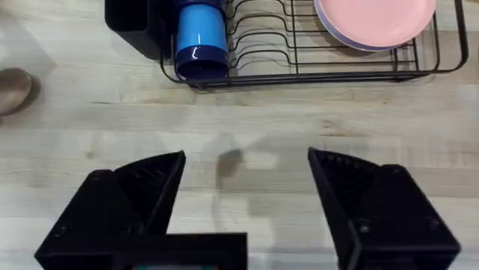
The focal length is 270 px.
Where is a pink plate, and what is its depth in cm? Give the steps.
Position in the image: (378, 22)
Opposite edges: (331, 23), (427, 23)
Size in the image = 427 − 331 = 96 px
True size ≈ 13.3 cm
Distance = focal length × true size / size in the image = 270 × 13.3 / 96 = 37.4 cm
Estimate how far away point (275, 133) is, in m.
0.429
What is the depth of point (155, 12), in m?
0.337
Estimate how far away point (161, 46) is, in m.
0.365
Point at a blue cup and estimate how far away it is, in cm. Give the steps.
Position in the image: (202, 45)
Opposite edges: (177, 40), (226, 40)
Size in the image = 226 − 177 = 49 px
True size ≈ 6.6 cm
Distance = focal length × true size / size in the image = 270 × 6.6 / 49 = 36.4 cm
